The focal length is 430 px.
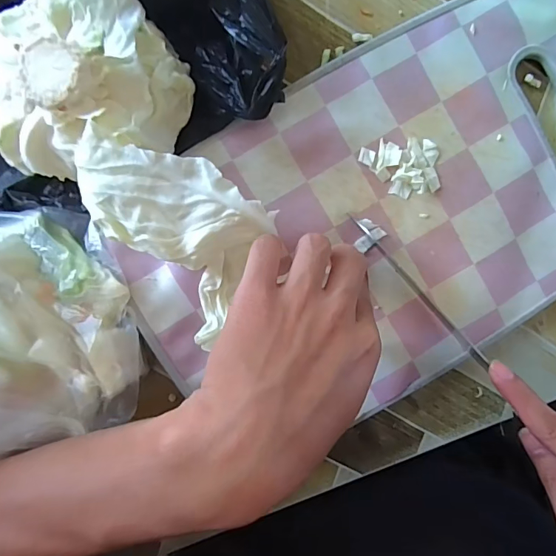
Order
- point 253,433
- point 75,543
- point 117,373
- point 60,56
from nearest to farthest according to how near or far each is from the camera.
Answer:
point 253,433
point 75,543
point 60,56
point 117,373

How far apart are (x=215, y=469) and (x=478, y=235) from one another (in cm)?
22.7

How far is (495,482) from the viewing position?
31.7 centimetres

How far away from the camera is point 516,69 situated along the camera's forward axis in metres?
0.28

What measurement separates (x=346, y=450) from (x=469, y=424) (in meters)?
0.10

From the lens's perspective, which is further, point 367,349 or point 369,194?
point 369,194

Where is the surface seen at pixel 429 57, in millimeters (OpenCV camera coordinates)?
(103, -149, 279)

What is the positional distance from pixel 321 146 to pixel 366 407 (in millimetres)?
183

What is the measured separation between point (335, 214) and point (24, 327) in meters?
0.20

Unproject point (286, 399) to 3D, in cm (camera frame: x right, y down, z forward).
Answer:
(0.4, 5.0, 17.5)

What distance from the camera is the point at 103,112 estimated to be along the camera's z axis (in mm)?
235

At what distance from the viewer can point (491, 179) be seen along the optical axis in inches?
11.11

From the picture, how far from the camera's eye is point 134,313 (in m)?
0.28

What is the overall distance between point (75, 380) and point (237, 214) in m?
0.13

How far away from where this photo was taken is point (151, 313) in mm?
290

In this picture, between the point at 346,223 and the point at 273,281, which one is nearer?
the point at 273,281

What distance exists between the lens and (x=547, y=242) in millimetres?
287

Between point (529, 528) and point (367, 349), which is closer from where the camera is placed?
point (367, 349)

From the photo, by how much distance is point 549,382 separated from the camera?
309 millimetres

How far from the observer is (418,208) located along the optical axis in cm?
28.6

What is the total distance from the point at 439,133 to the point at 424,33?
6.8 cm

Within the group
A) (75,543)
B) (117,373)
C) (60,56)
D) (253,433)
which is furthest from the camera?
(117,373)

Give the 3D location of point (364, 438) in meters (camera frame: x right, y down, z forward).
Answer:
(0.065, 0.118, 0.310)
